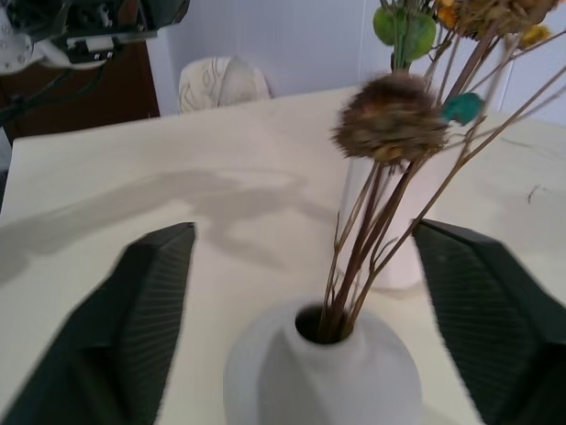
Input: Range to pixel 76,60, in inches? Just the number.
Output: 10.7
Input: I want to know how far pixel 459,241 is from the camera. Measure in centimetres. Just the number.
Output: 8.0
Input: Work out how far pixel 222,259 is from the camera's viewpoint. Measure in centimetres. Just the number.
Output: 32.0
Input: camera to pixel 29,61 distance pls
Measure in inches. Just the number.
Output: 11.3
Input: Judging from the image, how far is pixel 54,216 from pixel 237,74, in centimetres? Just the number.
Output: 91.7
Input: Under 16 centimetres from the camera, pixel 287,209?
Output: nope
